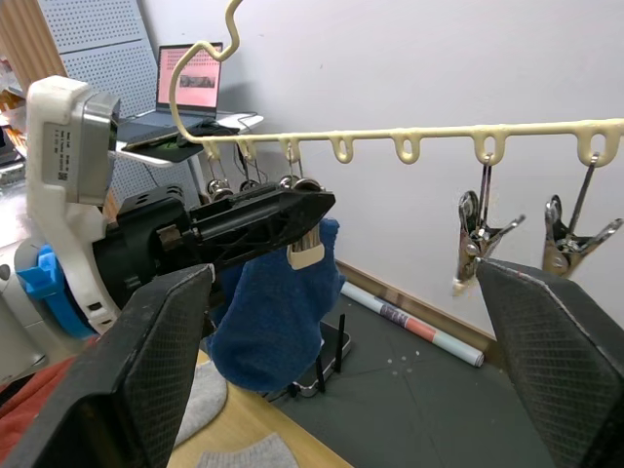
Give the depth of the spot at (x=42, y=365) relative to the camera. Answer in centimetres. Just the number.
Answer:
17
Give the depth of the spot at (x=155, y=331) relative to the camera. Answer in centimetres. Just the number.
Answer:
7
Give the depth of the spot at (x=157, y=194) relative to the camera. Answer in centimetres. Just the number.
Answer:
18
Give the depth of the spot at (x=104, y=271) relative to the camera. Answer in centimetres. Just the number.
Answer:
16
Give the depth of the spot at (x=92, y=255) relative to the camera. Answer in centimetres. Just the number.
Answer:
16
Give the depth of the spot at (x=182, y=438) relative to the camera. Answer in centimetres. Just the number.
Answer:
36
